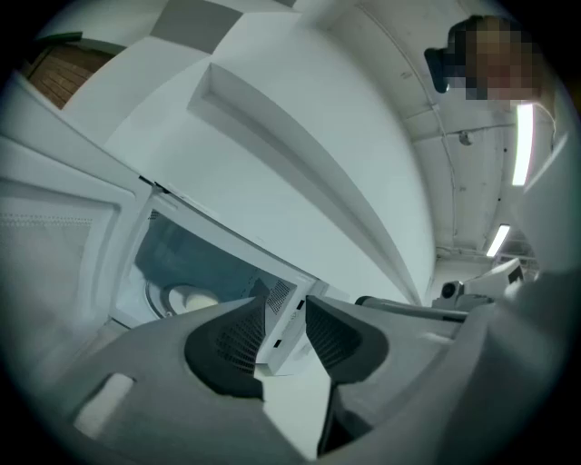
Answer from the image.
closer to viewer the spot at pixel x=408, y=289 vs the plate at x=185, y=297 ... plate at x=185, y=297
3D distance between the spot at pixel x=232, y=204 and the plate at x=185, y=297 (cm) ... 37
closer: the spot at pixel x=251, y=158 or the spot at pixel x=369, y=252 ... spot at pixel x=251, y=158
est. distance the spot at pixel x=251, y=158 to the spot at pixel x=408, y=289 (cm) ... 280
